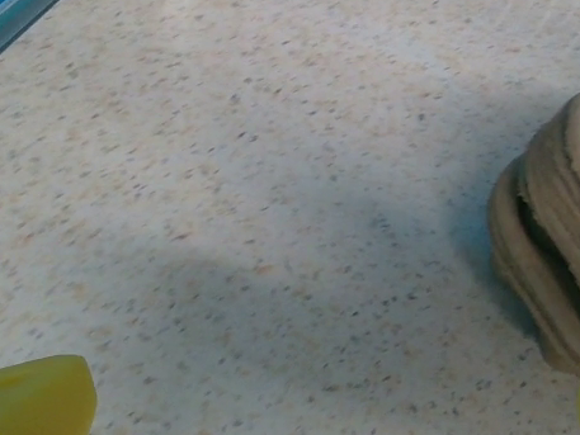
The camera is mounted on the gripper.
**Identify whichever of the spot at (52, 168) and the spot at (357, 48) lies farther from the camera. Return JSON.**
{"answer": "spot at (357, 48)"}

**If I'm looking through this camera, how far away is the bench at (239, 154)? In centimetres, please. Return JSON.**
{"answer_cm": 24.6}

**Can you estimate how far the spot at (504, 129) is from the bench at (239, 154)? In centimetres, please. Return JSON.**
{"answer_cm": 15.2}

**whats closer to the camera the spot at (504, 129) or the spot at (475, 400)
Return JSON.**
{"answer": "spot at (475, 400)"}

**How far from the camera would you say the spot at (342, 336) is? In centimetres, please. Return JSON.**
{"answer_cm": 20.3}

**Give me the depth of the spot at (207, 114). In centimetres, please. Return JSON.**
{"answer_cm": 25.8}

